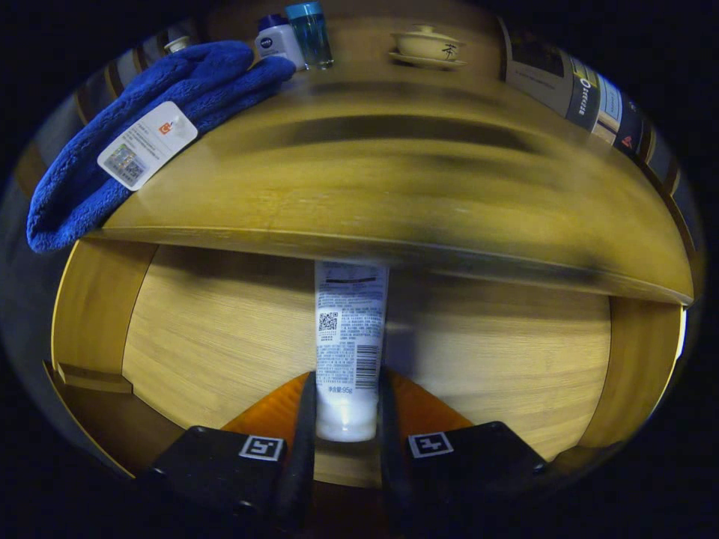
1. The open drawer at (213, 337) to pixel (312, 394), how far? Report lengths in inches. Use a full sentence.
Taking depth into account, the open drawer at (213, 337) and pixel (312, 394) are 4.5 inches apart.
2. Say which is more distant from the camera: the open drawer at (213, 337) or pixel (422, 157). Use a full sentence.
Between the open drawer at (213, 337) and pixel (422, 157), the greater distance from the camera belongs to the open drawer at (213, 337).
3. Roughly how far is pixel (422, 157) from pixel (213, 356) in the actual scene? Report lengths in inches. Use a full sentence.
Pixel (422, 157) and pixel (213, 356) are 8.2 inches apart.
